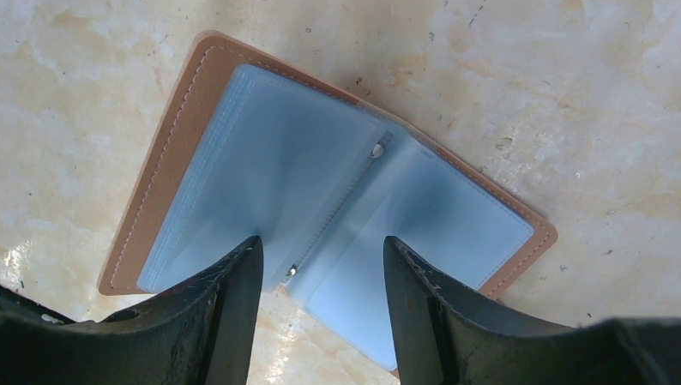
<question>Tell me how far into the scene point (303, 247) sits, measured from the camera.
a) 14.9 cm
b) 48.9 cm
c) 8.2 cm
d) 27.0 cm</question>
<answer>a) 14.9 cm</answer>
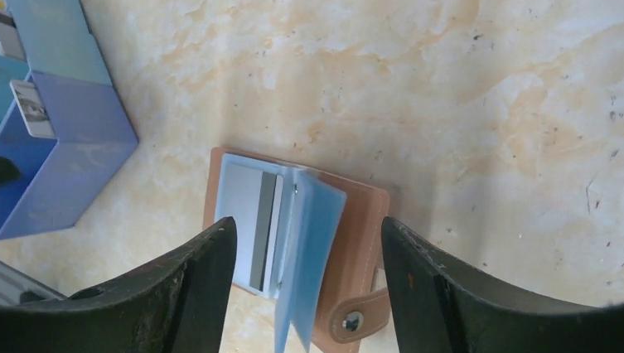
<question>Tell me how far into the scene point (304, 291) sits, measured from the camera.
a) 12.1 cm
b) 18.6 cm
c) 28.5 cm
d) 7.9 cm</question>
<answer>b) 18.6 cm</answer>
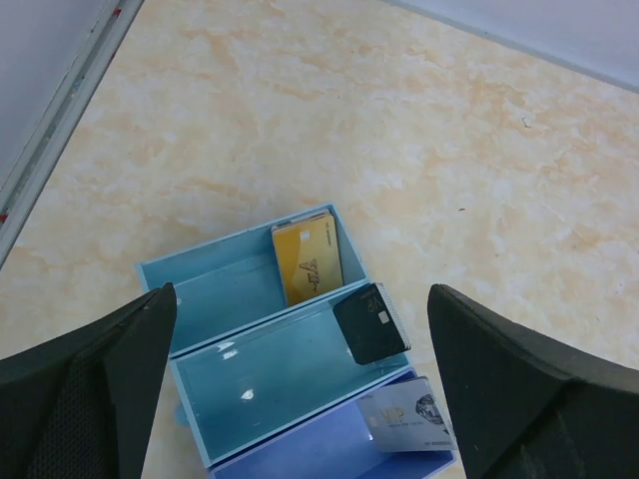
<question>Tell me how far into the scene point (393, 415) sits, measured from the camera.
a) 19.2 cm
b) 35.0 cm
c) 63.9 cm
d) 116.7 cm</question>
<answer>b) 35.0 cm</answer>
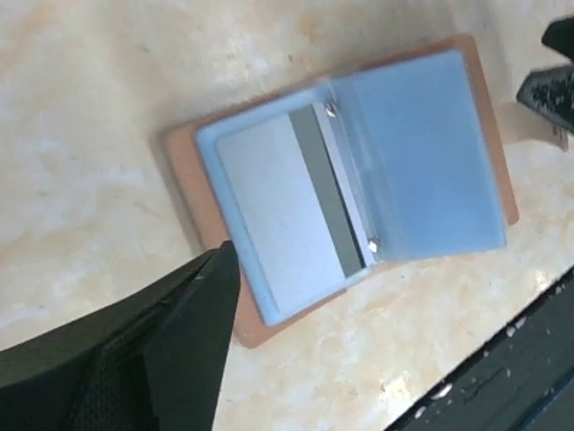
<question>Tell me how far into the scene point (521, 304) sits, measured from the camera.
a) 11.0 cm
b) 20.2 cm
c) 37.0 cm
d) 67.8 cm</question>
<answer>c) 37.0 cm</answer>
